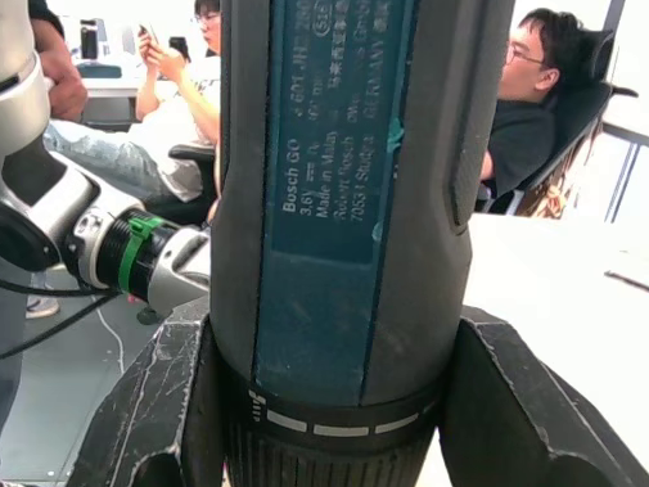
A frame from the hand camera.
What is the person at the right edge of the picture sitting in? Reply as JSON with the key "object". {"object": "black office chair"}
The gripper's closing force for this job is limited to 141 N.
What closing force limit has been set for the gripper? The gripper's closing force is limited to 141 N.
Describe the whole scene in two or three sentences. A dark grey and teal Bosch tool is held upright between two dark gripper jaws, close to the camera. Part of a white and black robot arm with a green tie around it is on the left. Behind them are a pale tabletop and people sitting in the room, one of whom is holding up a phone.
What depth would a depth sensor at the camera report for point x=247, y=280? 7 cm
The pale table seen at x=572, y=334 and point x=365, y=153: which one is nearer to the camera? point x=365, y=153
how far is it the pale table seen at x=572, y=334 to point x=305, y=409 43 cm
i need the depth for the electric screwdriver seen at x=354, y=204 6 cm
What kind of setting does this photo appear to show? An office or lab workspace
